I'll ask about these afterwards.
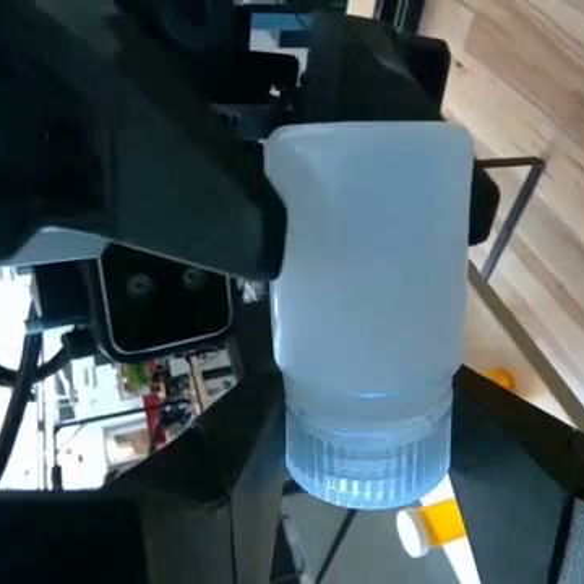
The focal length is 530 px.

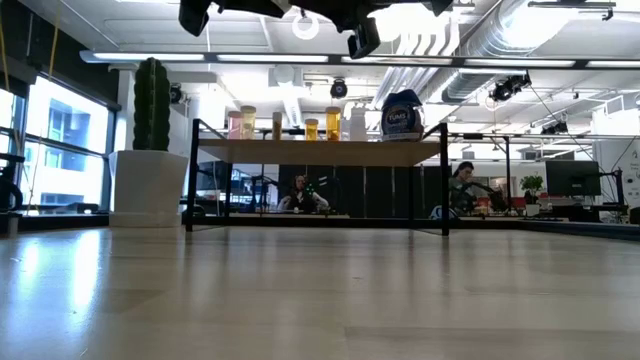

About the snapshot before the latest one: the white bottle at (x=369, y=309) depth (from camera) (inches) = 4
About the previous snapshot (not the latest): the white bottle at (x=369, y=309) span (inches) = 3
